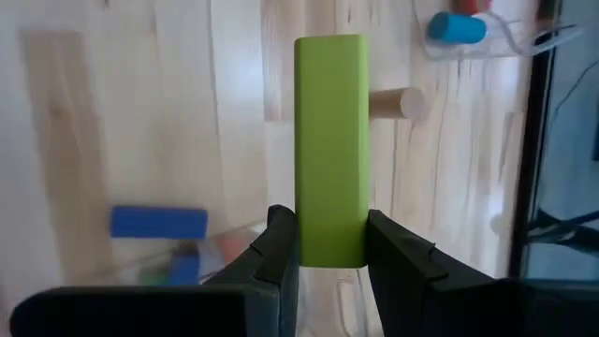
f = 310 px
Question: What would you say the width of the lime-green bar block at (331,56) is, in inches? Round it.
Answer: 1 inch

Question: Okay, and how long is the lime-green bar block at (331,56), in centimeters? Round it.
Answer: 7 centimeters

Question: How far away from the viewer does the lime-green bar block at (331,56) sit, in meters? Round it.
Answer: 0.09 meters

